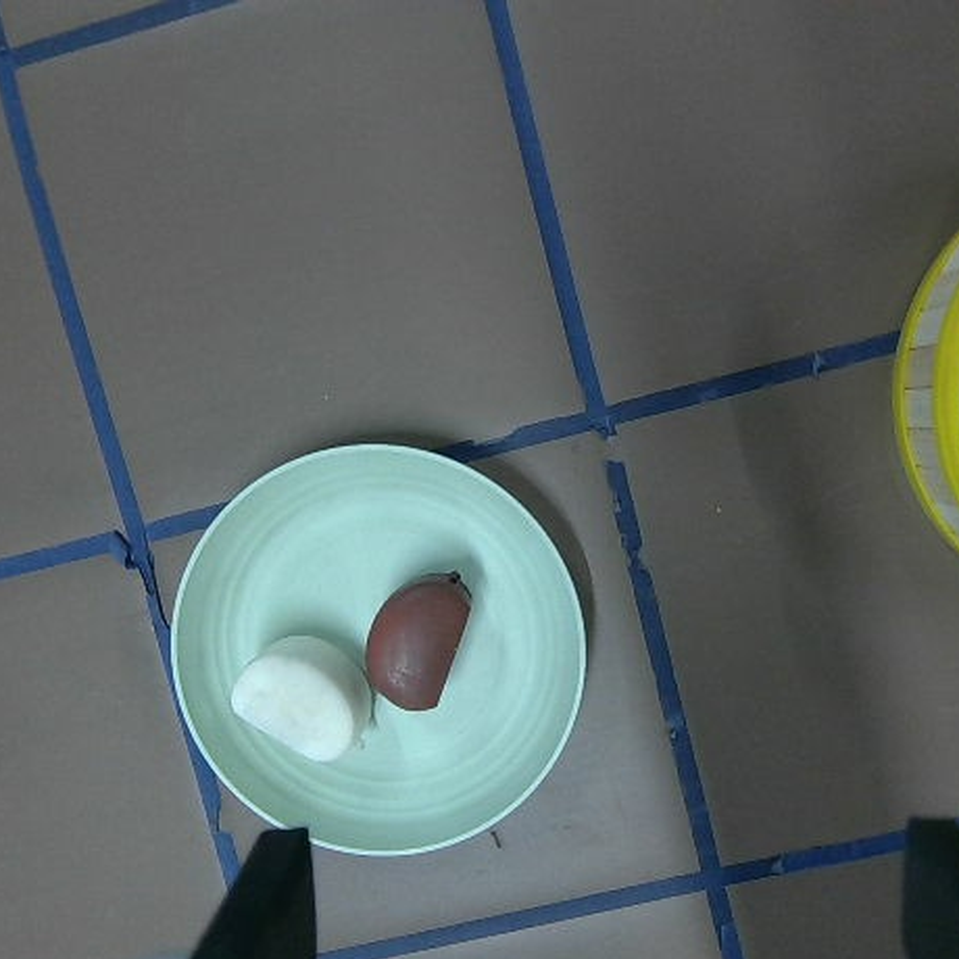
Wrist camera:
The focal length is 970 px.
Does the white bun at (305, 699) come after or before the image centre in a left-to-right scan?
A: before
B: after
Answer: A
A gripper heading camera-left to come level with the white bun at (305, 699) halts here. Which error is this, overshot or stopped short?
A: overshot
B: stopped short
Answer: B
